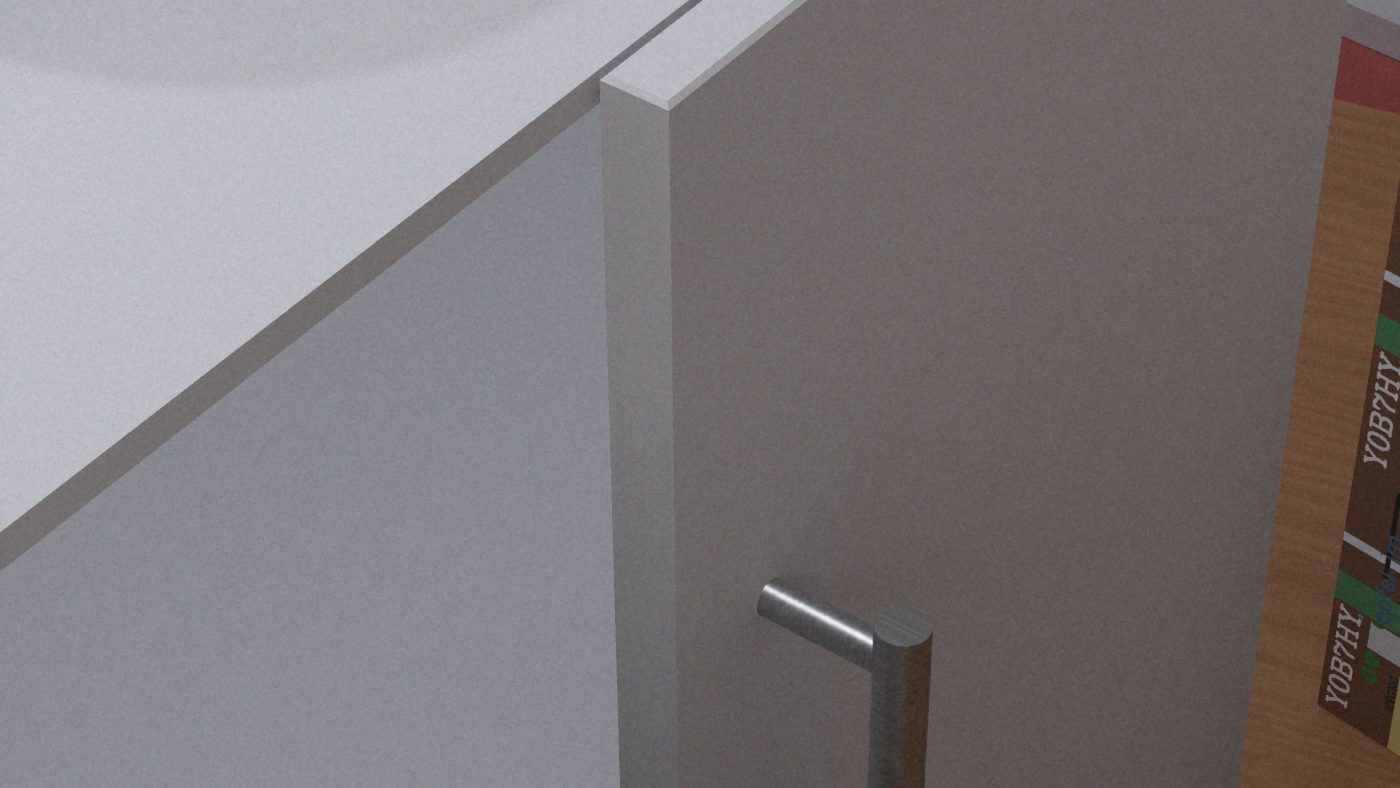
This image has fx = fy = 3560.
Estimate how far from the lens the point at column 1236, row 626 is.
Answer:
Seen from the camera, the point at column 1236, row 626 lies at a depth of 90.6 centimetres.
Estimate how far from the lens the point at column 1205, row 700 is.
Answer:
Seen from the camera, the point at column 1205, row 700 lies at a depth of 91.0 centimetres.
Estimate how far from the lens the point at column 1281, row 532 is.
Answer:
Seen from the camera, the point at column 1281, row 532 lies at a depth of 104.3 centimetres.
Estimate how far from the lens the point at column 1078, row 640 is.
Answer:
Seen from the camera, the point at column 1078, row 640 lies at a depth of 81.5 centimetres.
